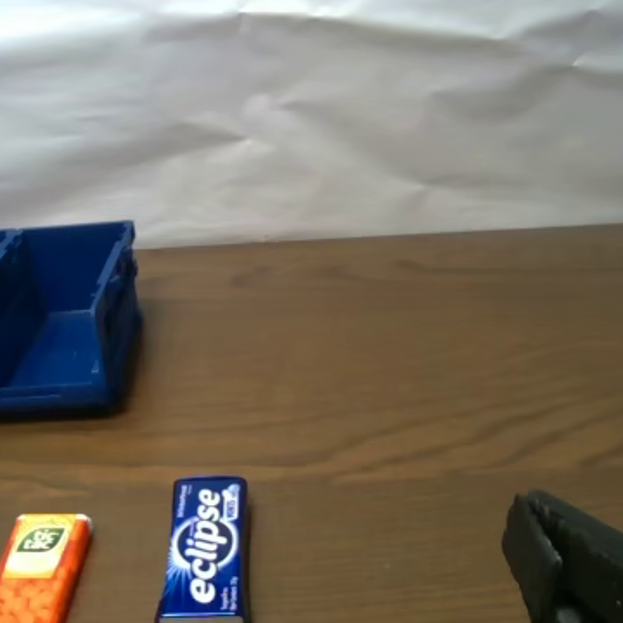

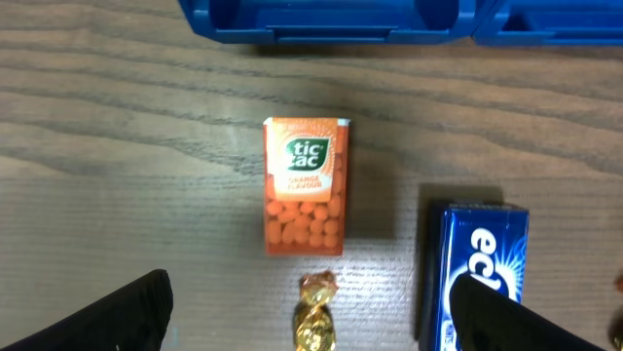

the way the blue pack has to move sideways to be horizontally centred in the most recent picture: left.
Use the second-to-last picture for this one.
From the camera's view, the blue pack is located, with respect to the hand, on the left.
